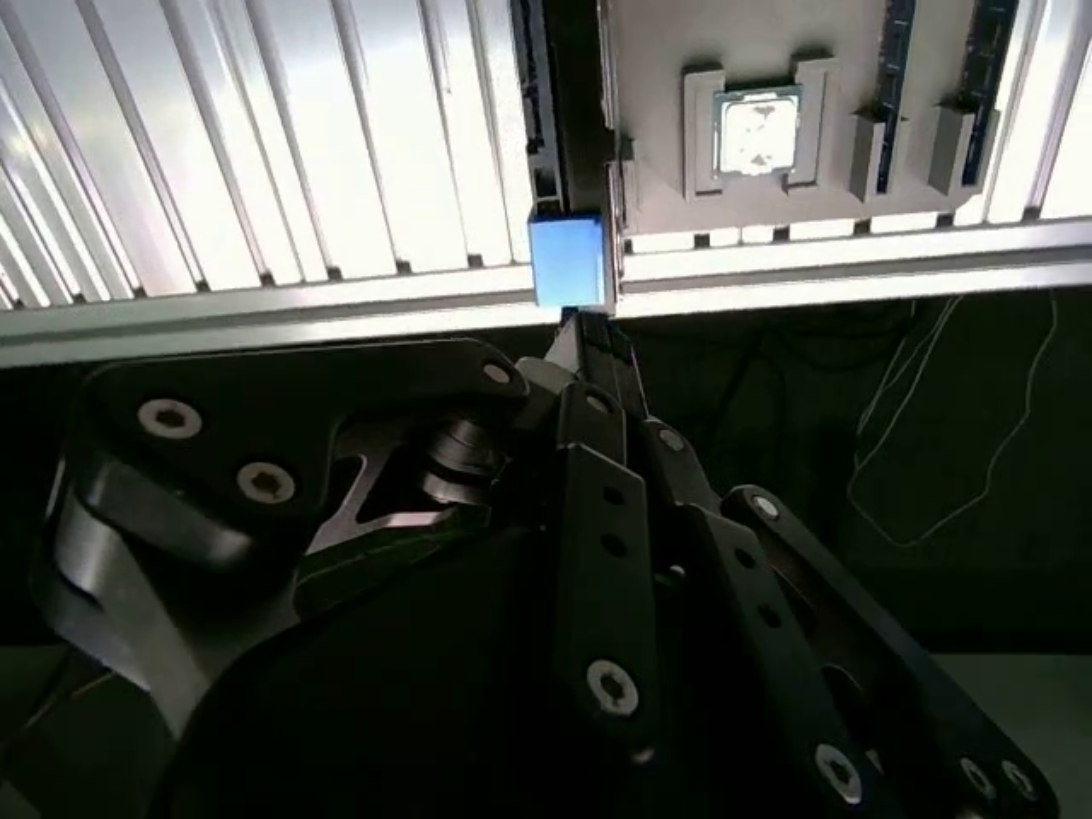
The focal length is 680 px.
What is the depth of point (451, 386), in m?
0.11
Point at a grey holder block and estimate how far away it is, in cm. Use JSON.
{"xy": [700, 84], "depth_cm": 29.2}
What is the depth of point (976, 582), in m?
1.61
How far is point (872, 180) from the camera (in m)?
0.30
